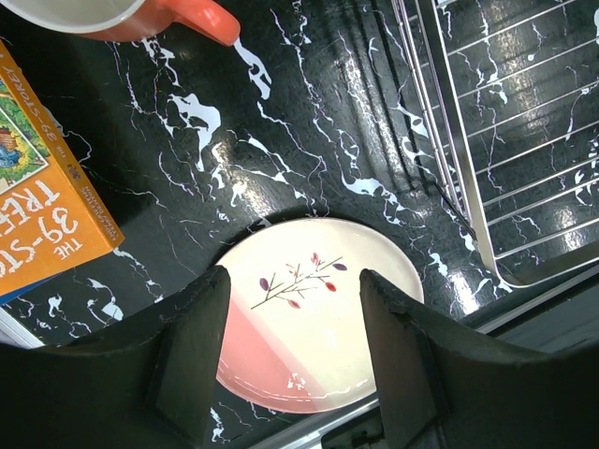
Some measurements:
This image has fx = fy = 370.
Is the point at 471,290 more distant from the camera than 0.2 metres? yes
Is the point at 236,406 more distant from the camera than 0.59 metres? no
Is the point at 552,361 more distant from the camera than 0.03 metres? yes
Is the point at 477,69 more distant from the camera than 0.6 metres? no
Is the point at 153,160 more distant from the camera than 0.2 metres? yes
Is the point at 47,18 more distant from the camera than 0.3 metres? no
